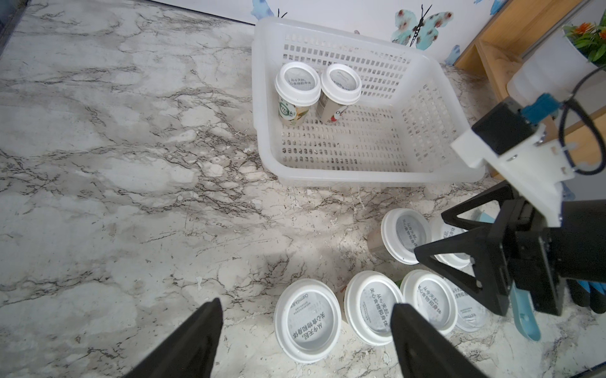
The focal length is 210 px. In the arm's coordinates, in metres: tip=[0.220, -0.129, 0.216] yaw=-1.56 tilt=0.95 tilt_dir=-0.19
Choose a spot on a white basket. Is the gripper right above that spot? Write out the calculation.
White basket: pixel (386, 146)
Where the gripper would land: (262, 307)
Gap right in the image ≈ 0.225 m
Gap up in the image ≈ 0.273 m
Image right, in the arm's axes = (cos(yaw), sin(yaw)) = (cos(-1.56), sin(-1.56)) = (0.011, -1.000)
Image up, in the arm's axes = (-sin(yaw), cos(yaw)) = (1.000, 0.011)
Move = gap right * image right + gap up * image up = 0.225 * (0.011, -1.000) + 0.273 * (1.000, 0.011) = (0.275, -0.222) m
Target = tip + move = (0.220, -0.129) + (0.275, -0.222) = (0.495, -0.351) m
Distance to move = sqrt(0.275^2 + (-0.222)^2) = 0.353 m
Lined up (within 0.02 m)? 0.353 >= 0.02, so no
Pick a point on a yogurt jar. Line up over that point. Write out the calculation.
Yogurt jar: pixel (297, 79)
Where the gripper would land: (262, 307)
Gap right in the image ≈ 0.022 m
Gap up in the image ≈ 0.302 m
Image right, in the arm's axes = (cos(yaw), sin(yaw)) = (cos(-1.56), sin(-1.56)) = (0.011, -1.000)
Image up, in the arm's axes = (-sin(yaw), cos(yaw)) = (1.000, 0.011)
Move = gap right * image right + gap up * image up = 0.022 * (0.011, -1.000) + 0.302 * (1.000, 0.011) = (0.302, -0.019) m
Target = tip + move = (0.220, -0.129) + (0.302, -0.019) = (0.522, -0.148) m
Distance to move = sqrt(0.302^2 + (-0.019)^2) = 0.303 m
Lined up already (within 0.02 m)? 0.303 >= 0.02, so no
